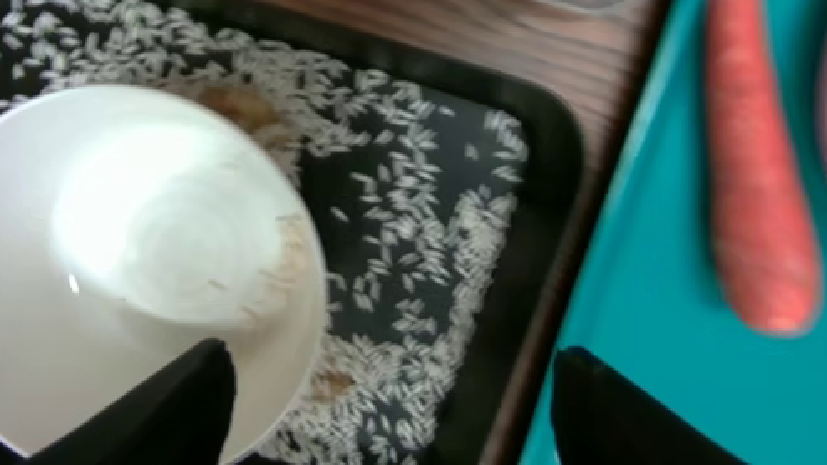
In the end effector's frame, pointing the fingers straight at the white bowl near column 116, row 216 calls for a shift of 10.7 cm to the left and 3.4 cm down.
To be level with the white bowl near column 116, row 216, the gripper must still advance 10.9 cm.
